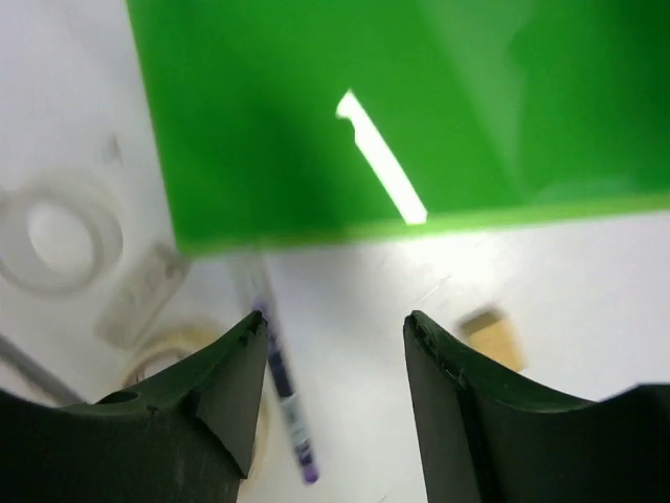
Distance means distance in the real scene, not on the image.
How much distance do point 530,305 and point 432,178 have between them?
0.084 meters

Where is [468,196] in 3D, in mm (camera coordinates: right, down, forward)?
(61, -27, 195)

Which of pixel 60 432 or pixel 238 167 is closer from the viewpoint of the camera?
pixel 60 432

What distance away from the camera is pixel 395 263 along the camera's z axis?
0.203 meters

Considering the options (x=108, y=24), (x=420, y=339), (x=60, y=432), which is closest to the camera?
(x=60, y=432)

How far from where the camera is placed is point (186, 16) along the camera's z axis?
17.1cm

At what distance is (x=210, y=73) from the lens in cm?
17.8

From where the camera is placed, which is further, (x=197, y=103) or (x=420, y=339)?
(x=197, y=103)

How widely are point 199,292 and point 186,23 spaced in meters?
0.121

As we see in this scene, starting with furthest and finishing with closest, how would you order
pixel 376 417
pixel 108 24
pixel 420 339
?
pixel 376 417
pixel 108 24
pixel 420 339

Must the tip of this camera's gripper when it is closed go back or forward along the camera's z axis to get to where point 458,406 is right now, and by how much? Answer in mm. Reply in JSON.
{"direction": "back", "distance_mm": 69}

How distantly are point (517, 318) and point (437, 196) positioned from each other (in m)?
0.078

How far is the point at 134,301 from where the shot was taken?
199 mm

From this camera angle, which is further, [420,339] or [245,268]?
[245,268]

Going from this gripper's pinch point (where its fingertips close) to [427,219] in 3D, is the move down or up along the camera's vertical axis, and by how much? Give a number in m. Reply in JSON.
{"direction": "up", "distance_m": 0.040}

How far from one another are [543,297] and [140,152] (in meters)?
0.208

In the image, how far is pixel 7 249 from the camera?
194mm

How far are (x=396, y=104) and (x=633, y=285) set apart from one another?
0.154 m

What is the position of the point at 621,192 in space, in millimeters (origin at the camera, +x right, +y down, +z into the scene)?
(136, -30, 197)

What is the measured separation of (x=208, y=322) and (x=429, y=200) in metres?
0.125

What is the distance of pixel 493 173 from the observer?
193mm

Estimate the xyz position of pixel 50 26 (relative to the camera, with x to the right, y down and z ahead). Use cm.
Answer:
(-12.1, -9.5, 17.0)

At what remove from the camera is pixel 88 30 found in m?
0.171

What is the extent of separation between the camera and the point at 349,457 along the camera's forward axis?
231 mm

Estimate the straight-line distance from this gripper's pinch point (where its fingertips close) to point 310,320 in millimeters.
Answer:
62

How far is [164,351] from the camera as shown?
208mm

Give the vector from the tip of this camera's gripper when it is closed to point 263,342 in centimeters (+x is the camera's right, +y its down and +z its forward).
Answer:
(-2.3, 0.5, -1.5)
